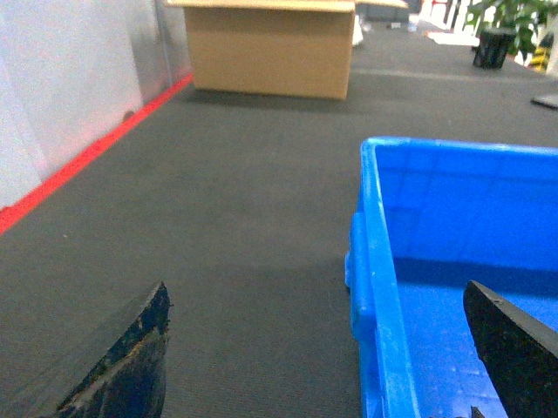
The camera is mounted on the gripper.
[request] Need the closer of the dark grey red-edged desk located at (236, 226) and pixel (138, 180) to the camera.
[reply] The dark grey red-edged desk located at (236, 226).
[request] does pixel (317, 163) sit further than 180 centimeters away from the lens
(yes/no)
[reply] No.
[request] Please identify which of pixel (138, 253) and pixel (385, 266) is nearest the camera.
[reply] Pixel (385, 266).
[request] Pixel (182, 235) or pixel (417, 302), farther from camera?
[reply] Pixel (182, 235).
[request] At what distance from the camera does pixel (195, 315) appear? (in centimetres)
[reply] 39.6 centimeters.
